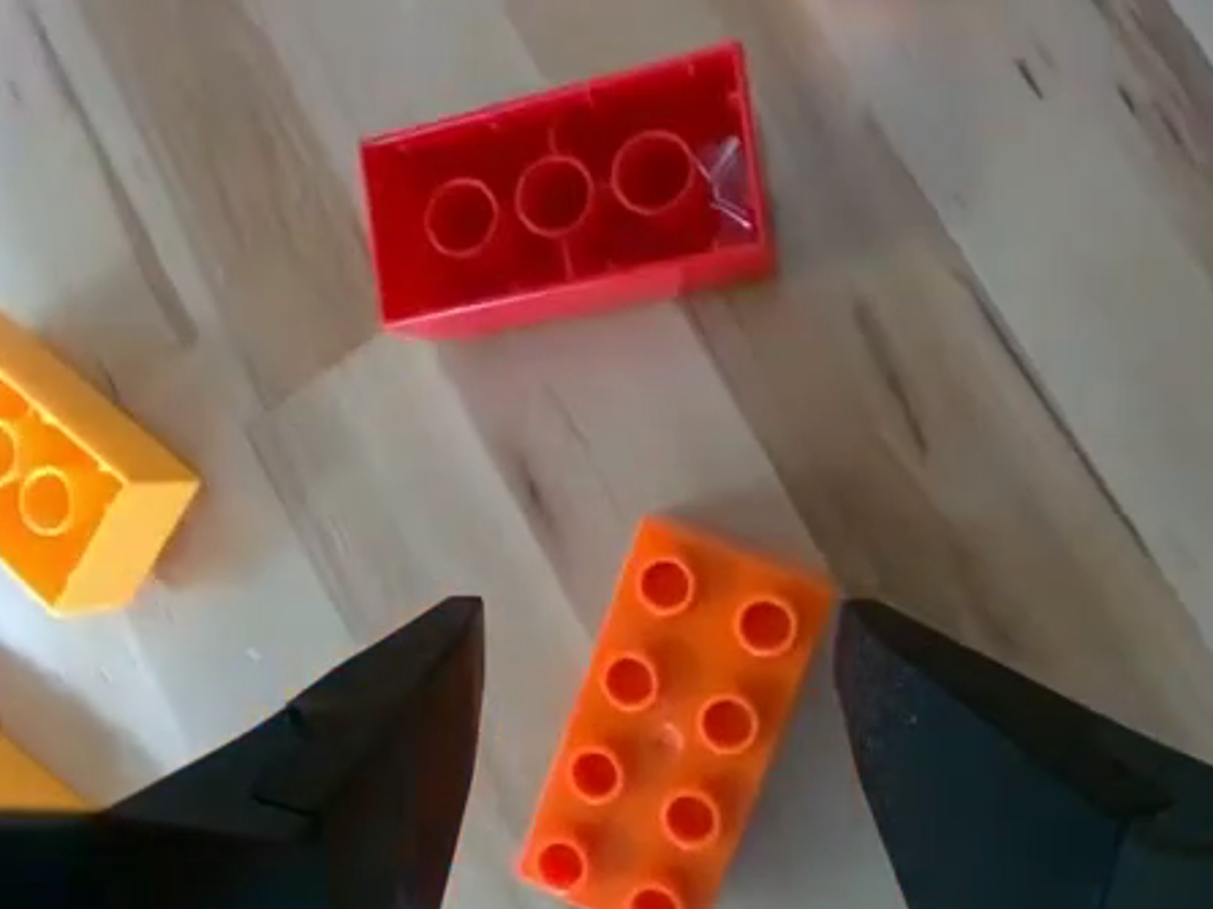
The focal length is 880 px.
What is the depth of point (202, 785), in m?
0.062
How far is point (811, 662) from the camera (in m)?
0.148
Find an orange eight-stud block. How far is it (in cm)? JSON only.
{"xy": [670, 728], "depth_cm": 13.5}
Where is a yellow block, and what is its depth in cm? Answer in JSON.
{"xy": [20, 447], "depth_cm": 16.8}
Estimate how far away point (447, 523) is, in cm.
16.6
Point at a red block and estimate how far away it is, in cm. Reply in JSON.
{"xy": [567, 191], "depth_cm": 13.8}
